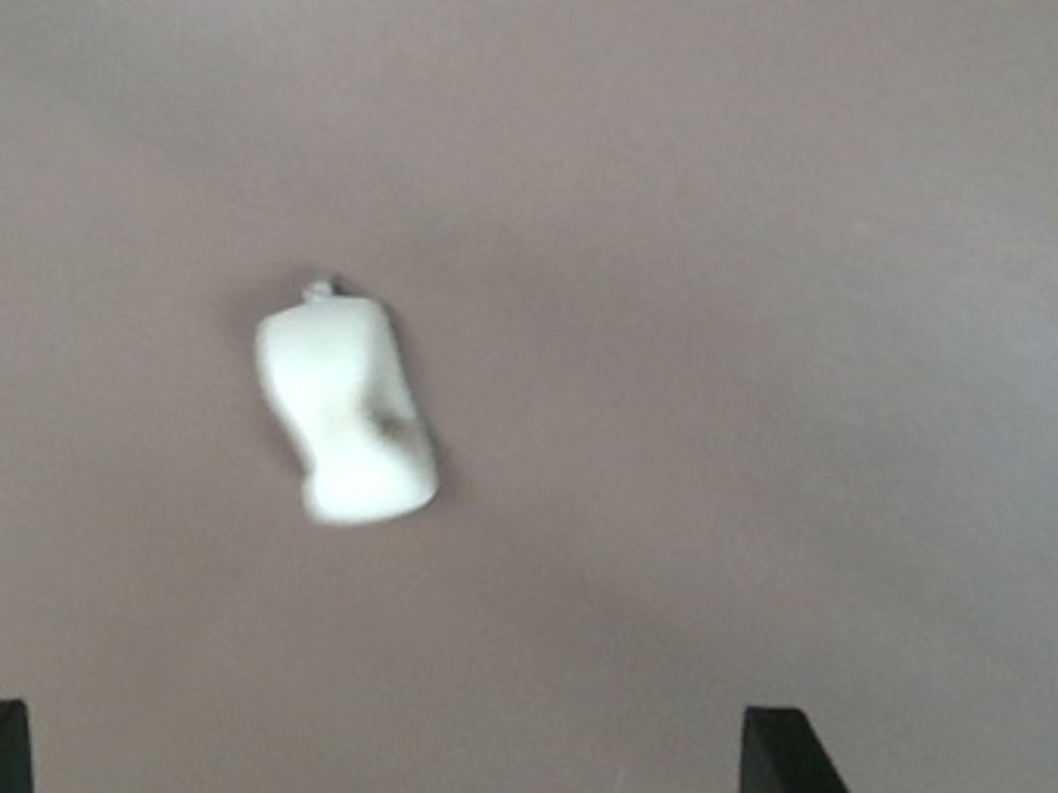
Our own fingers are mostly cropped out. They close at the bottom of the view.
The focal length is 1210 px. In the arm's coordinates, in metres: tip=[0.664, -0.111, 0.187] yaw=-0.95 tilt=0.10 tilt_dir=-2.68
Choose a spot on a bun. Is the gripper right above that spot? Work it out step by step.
Bun: pixel (340, 405)
Spot straight below the gripper: (436, 410)
Offset right in the picture ≈ -0.026 m
Offset up in the picture ≈ 0.006 m
Picture right, in the arm's axes = (cos(yaw), sin(yaw)) = (cos(-0.95), sin(-0.95)) = (0.582, -0.813)
Picture up, in the arm's axes = (-sin(yaw), cos(yaw)) = (0.813, 0.582)
Move = offset right · picture right + offset up · picture up = -0.026 · (0.582, -0.813) + 0.006 · (0.813, 0.582) = (-0.010, 0.025) m
New position = tip + move = (0.664, -0.111) + (-0.010, 0.025) = (0.654, -0.086) m
Length of the move = √((-0.010)² + 0.025²) = 0.027 m
Lined up (within 0.02 m)? 0.027 ≥ 0.02, so no
